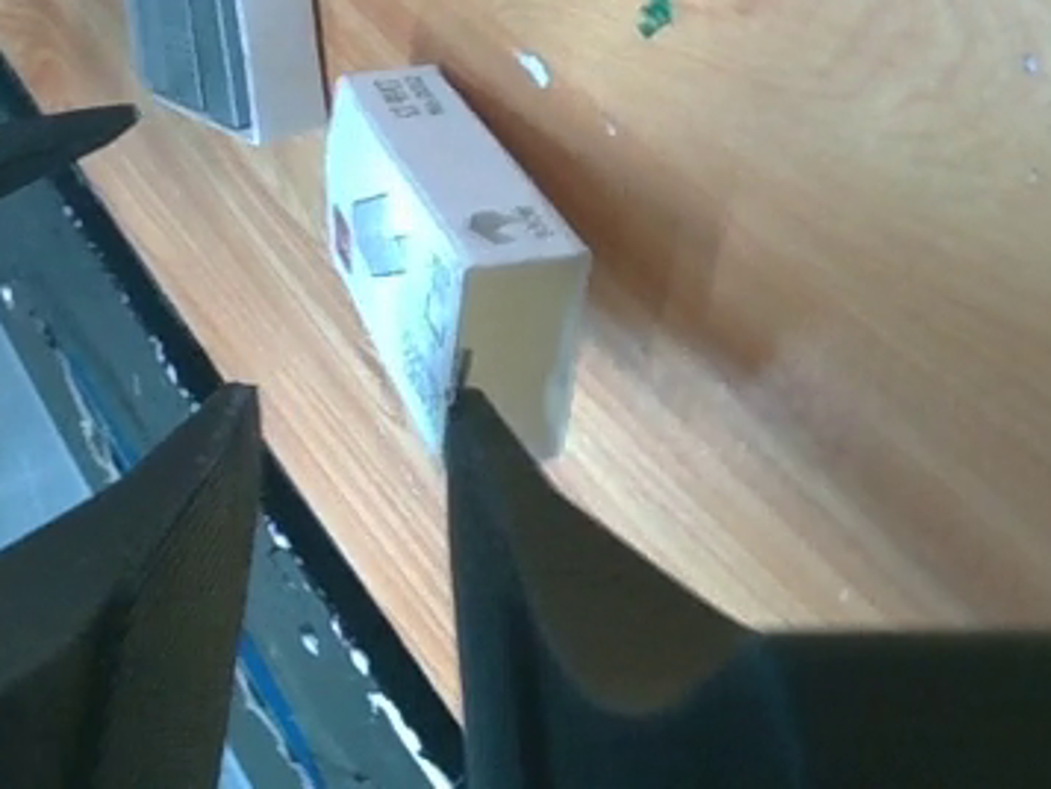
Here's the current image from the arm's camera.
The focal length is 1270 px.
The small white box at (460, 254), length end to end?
5.9 cm.

